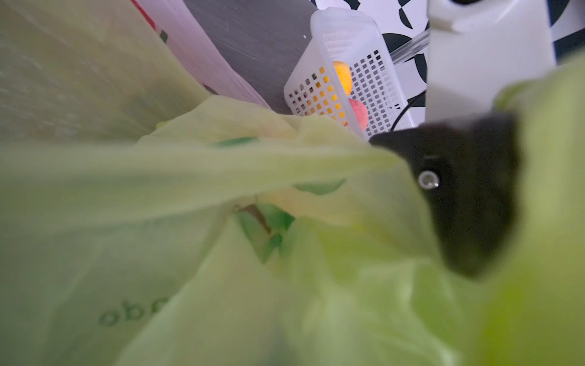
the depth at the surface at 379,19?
56.7 centimetres
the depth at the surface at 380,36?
38.4 centimetres
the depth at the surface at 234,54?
25.7 centimetres
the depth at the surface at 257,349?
10.8 centimetres
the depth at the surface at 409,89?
67.5 centimetres
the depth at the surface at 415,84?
66.5 centimetres
